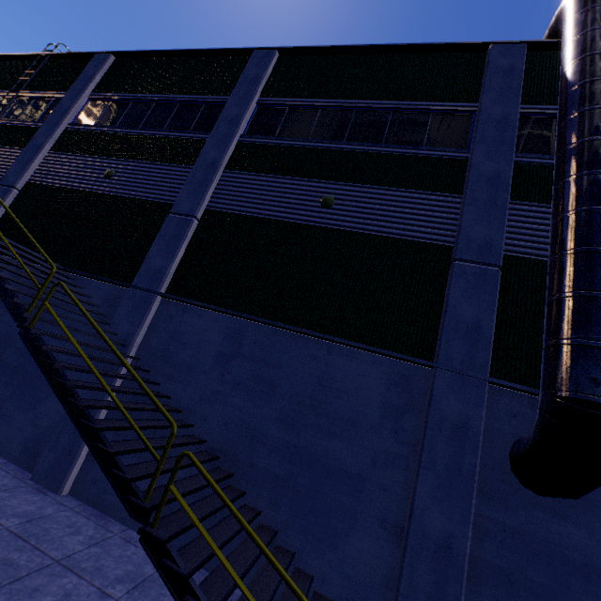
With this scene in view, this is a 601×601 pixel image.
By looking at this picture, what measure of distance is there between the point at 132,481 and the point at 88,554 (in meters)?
2.66

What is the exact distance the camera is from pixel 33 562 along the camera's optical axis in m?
4.63

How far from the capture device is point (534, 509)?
16.9 feet

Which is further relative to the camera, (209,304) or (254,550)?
(209,304)

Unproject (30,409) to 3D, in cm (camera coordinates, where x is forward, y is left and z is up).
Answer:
(777, 698, -283)

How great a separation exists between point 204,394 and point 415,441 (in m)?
4.67

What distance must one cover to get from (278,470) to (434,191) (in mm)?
7631

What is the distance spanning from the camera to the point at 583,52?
6.71m

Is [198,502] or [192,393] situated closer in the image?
[198,502]

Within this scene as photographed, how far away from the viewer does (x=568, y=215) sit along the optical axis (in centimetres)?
553

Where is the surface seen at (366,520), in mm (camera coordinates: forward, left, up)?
(5547, -1222, -4065)

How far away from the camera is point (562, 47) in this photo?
7.45m

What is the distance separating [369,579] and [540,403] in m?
4.20

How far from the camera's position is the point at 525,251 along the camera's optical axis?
6.79 m

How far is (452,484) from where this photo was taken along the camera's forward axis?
5.33m

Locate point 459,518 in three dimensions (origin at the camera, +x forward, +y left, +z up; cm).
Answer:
(513, -272, -373)

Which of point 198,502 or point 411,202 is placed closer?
point 198,502

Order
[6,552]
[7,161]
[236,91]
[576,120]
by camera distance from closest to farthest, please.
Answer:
[6,552] < [576,120] < [236,91] < [7,161]

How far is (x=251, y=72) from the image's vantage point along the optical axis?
10812mm

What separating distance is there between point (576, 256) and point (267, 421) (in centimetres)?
656

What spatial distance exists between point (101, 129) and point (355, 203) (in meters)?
10.7

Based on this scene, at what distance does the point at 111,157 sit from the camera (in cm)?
1095

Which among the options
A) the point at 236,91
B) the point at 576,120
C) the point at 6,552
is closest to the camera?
the point at 6,552
